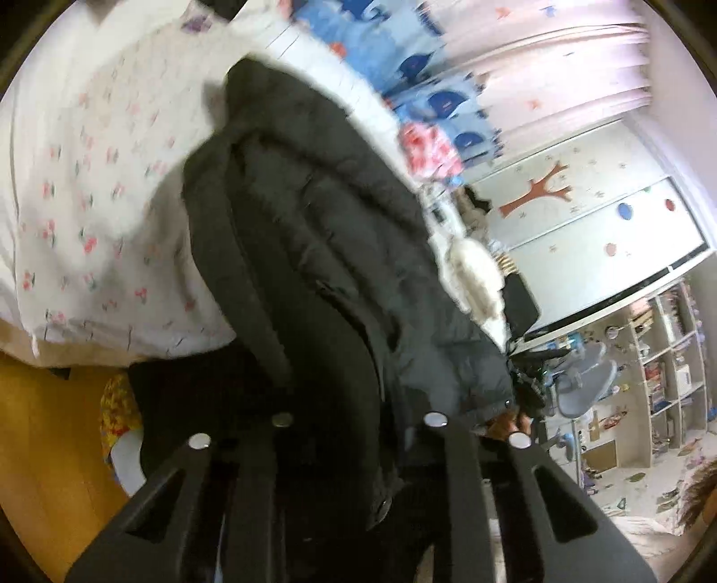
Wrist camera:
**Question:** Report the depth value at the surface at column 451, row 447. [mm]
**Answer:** 66 mm

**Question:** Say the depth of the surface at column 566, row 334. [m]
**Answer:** 1.405 m

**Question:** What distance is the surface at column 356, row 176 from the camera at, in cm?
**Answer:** 31.5 cm

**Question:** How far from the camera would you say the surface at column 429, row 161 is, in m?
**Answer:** 1.074 m

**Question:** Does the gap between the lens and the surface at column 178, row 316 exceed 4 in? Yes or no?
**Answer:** Yes

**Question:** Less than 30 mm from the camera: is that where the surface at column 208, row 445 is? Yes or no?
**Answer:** No

